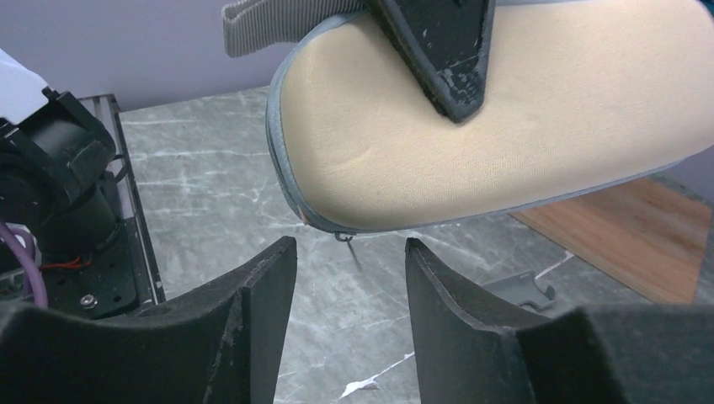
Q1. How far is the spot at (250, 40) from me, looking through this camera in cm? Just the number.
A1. 12.3

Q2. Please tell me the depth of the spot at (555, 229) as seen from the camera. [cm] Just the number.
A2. 44.3

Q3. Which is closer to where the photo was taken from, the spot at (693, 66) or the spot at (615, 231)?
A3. spot at (693, 66)

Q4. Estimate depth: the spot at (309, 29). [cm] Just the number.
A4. 12.7

